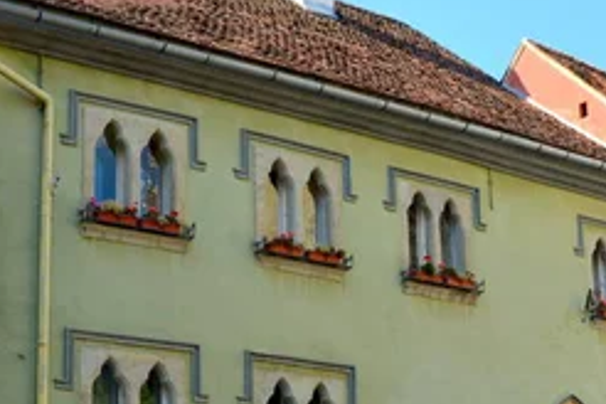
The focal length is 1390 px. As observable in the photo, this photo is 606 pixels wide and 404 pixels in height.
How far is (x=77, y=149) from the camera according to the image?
17053 millimetres

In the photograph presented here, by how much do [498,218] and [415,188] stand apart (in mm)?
1650

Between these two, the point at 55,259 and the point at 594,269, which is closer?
the point at 55,259

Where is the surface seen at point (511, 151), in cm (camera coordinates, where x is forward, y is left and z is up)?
(2124, -318, 78)

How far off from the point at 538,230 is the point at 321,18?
16.3ft

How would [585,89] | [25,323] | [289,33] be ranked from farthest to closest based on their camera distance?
[585,89] > [289,33] > [25,323]

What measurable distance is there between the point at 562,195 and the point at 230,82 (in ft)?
20.8

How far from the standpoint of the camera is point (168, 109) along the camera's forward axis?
17.9m

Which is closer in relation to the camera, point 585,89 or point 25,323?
point 25,323

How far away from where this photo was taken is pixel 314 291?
1839cm

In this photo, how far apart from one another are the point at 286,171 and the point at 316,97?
1141 millimetres

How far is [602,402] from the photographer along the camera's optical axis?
2108cm

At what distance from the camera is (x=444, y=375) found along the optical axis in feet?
63.6

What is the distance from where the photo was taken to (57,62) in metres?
17.2

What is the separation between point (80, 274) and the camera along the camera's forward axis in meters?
16.6

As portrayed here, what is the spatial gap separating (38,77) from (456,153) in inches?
258

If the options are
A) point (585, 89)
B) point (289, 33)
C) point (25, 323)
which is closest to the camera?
point (25, 323)

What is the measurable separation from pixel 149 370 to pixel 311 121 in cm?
439

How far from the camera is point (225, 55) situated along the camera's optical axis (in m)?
18.1

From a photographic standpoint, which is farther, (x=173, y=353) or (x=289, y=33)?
(x=289, y=33)

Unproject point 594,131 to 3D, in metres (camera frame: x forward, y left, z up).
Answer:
(24.98, -5.27, 1.28)

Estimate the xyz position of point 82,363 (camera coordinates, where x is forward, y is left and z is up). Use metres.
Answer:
(16.27, 2.54, -1.87)

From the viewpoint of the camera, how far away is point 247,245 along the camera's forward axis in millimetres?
17960
